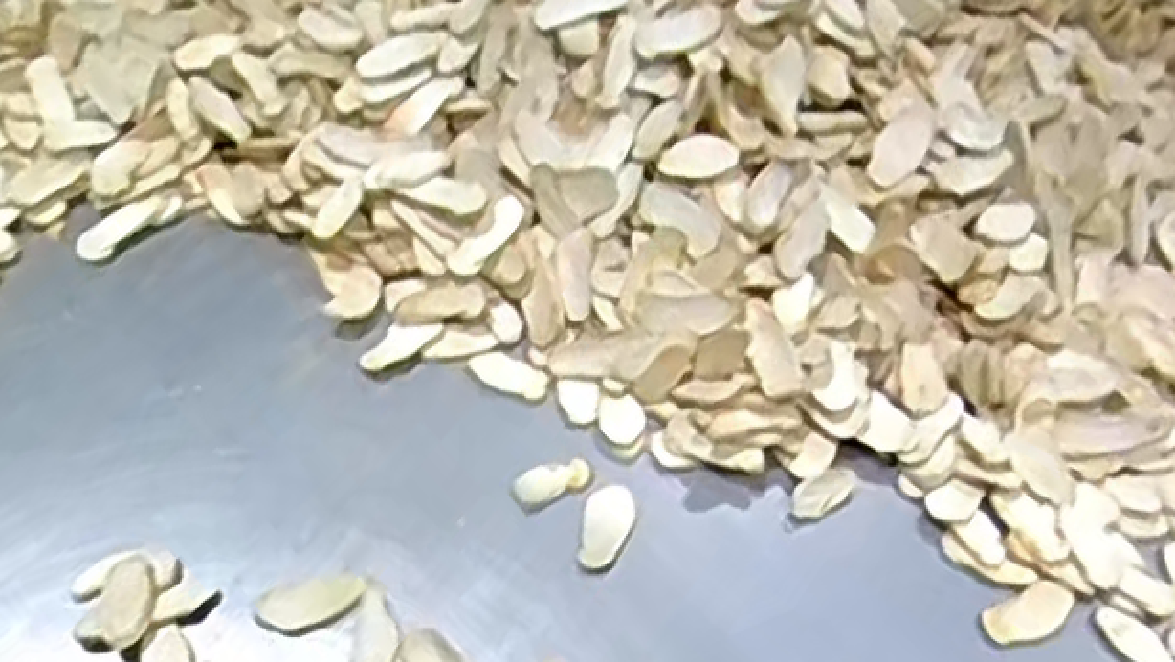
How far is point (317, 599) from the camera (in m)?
0.435
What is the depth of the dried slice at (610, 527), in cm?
46.8
